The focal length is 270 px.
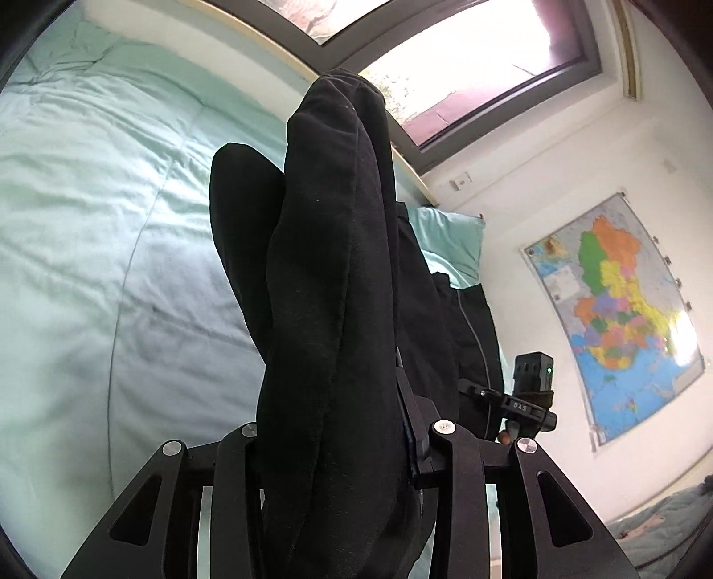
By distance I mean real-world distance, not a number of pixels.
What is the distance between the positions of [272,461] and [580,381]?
1.197 m

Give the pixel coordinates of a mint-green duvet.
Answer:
(89, 223)

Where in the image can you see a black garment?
(330, 267)

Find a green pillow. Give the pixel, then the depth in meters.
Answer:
[450,236], 1.015 meters

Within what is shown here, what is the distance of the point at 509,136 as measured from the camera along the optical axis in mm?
873

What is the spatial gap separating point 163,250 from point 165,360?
160 millimetres

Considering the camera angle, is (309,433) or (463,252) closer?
(309,433)

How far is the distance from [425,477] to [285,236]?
8.7cm

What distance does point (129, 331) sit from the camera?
0.239 m

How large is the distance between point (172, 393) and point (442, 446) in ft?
0.975

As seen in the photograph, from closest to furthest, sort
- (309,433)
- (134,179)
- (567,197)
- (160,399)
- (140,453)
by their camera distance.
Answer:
(309,433)
(140,453)
(160,399)
(134,179)
(567,197)

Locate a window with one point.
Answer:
[468, 58]

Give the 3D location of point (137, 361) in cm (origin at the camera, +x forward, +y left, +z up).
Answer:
(23.3, 24.4, -6.4)

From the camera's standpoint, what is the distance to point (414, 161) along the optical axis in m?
1.021

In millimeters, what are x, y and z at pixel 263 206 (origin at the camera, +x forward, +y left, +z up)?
(102, 37, 40)

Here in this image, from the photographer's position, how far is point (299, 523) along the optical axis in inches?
2.26

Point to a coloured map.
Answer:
[615, 312]

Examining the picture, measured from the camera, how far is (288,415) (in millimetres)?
71

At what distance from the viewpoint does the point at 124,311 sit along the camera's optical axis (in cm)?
24.1

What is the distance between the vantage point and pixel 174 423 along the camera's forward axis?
22.9 cm

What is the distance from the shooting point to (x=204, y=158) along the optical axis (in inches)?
17.44

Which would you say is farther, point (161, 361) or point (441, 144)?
point (441, 144)
